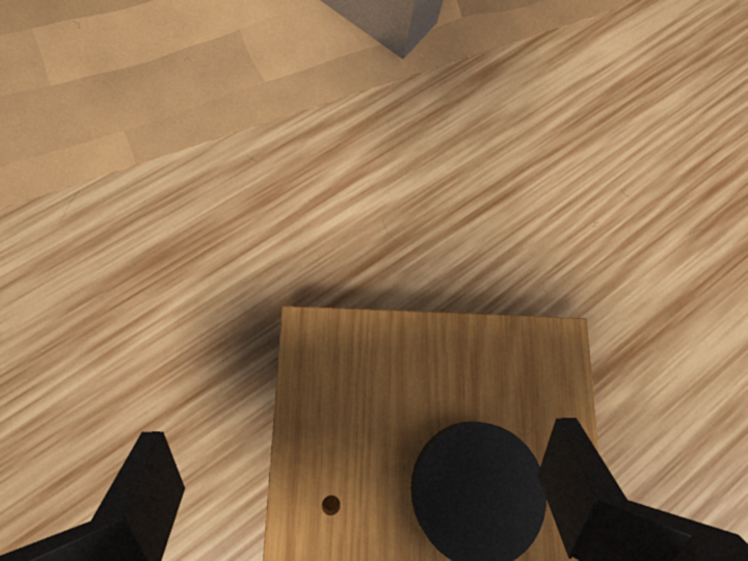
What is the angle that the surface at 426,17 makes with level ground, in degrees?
90
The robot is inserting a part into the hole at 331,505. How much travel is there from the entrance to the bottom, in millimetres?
7
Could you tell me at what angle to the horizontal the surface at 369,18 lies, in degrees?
90
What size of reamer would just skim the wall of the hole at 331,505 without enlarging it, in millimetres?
7
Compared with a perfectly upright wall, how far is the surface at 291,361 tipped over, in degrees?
90
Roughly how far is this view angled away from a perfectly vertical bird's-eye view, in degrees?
15
